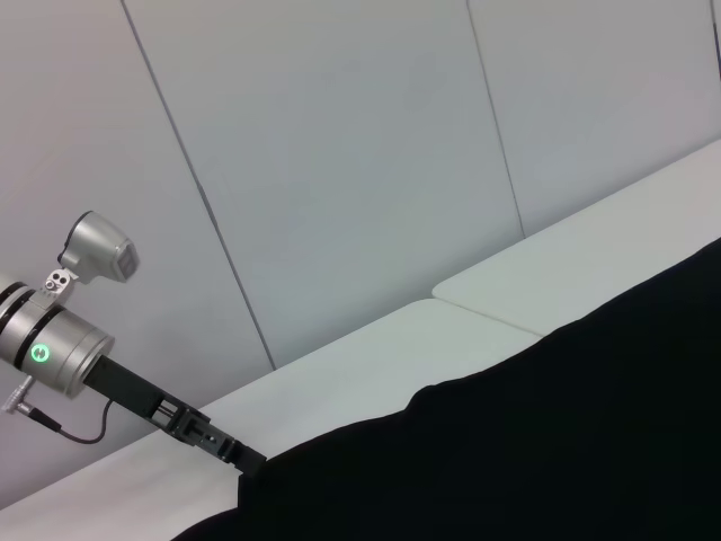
### Estimate how far from the lens the shirt at (541, 452) is.
0.50 metres

### Camera distance of point (535, 301)?
0.74 metres

### Please report the distance between the lens and point (693, 298).
0.63 metres

### From the camera's viewpoint, is point (343, 470) closer in than point (498, 165)?
yep

